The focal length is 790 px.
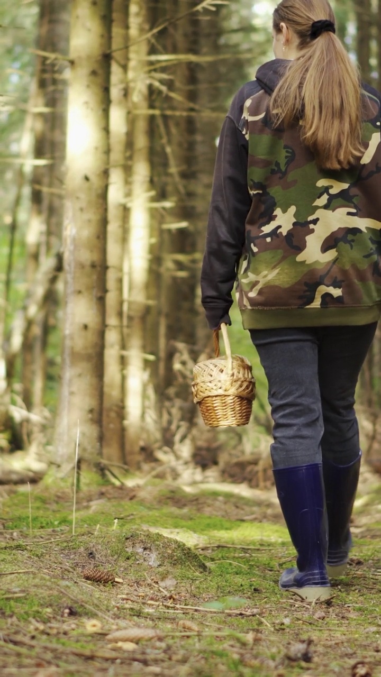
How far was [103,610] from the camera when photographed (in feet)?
8.20

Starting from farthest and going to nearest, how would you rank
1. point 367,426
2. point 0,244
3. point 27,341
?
point 0,244, point 27,341, point 367,426

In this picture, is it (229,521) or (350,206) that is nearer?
(350,206)

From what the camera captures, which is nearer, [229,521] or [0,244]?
[229,521]

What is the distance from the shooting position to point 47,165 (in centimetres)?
1135

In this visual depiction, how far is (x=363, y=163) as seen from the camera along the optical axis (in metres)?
3.14

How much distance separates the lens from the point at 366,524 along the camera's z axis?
18.0ft

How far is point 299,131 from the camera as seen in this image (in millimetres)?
3094

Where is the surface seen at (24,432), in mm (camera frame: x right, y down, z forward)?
(-1676, 946, 7957)

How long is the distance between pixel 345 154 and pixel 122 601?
1.84m

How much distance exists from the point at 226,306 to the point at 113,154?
13.6ft

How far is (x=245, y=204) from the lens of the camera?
3.29 metres

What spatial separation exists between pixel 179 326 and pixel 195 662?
8386 millimetres

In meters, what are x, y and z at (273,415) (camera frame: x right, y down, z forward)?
(0.35, 0.32, 3.29)

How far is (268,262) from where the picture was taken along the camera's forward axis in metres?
3.15

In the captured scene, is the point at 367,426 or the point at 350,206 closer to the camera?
the point at 350,206

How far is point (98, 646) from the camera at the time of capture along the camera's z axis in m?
2.09

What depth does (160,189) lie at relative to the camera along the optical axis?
31.8 feet

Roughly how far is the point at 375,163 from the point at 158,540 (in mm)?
1781

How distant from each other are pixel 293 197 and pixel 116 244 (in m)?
4.18

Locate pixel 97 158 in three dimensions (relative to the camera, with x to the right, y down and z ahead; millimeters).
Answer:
(-662, -1285, 5633)

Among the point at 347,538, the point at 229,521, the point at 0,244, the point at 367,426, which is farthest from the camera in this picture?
the point at 0,244

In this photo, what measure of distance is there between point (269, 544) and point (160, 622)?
1.95 meters
